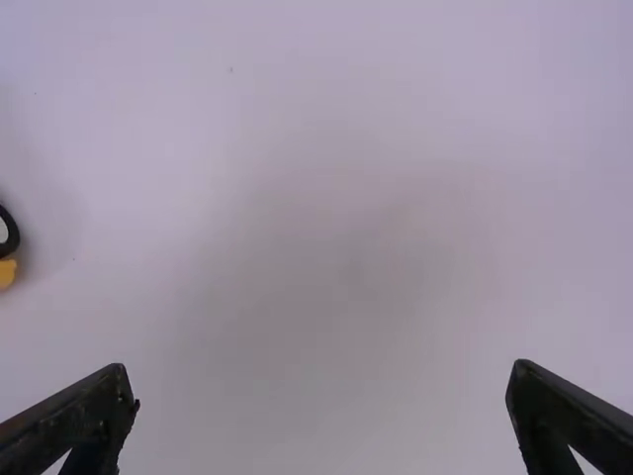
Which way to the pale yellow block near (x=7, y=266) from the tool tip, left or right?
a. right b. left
b.
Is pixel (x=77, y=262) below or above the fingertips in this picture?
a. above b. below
a.
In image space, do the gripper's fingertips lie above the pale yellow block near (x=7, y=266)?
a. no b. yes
a.
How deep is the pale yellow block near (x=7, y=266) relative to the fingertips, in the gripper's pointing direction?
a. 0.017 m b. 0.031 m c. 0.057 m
c.
